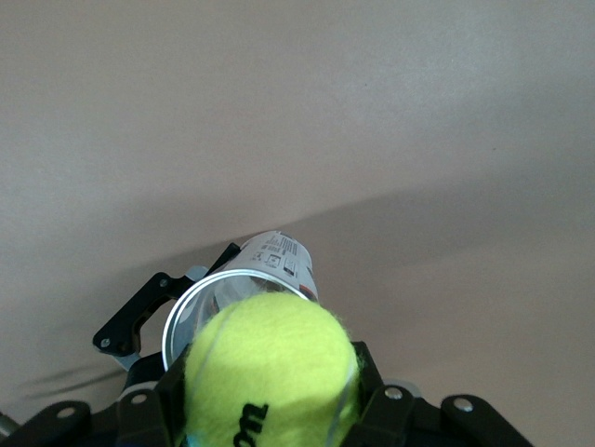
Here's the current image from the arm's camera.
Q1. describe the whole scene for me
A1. A yellow-green tennis ball sits between black gripper parts at the bottom of the frame. Just behind it is a clear cylindrical container with a metal rim and a printed label with a barcode. The background is a plain greyish-beige surface with a soft shadow across it.

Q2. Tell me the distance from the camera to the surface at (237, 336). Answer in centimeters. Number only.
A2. 13.3

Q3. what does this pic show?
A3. A black gripper at a tennis ball, with a clear, metal-rimmed container right behind it against a plain greyish surface.

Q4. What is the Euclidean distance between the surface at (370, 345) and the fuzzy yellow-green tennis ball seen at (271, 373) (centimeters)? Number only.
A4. 30.1

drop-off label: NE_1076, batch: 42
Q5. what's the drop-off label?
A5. The drop-off label is NE_1076.

